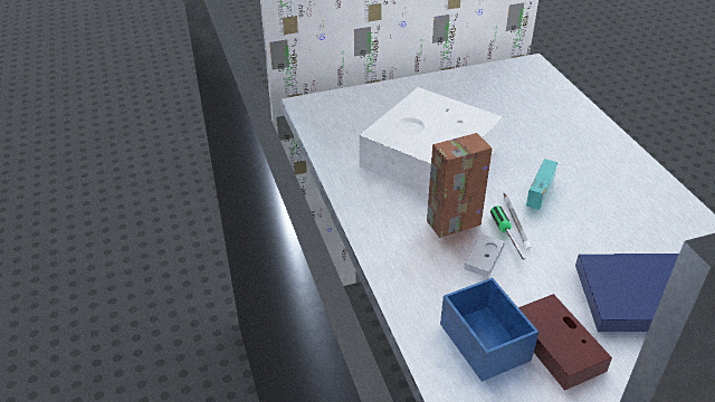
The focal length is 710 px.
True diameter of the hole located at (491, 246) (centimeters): 2
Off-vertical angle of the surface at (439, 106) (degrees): 90
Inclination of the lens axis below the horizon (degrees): 40
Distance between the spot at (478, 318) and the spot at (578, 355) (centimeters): 15
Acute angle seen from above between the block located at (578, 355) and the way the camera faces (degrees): 25
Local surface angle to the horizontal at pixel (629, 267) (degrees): 0
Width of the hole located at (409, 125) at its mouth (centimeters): 5
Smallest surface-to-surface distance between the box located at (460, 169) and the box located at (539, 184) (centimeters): 10
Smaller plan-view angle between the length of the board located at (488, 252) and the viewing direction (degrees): 27
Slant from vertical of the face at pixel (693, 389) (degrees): 0
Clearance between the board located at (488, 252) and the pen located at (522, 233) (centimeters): 3
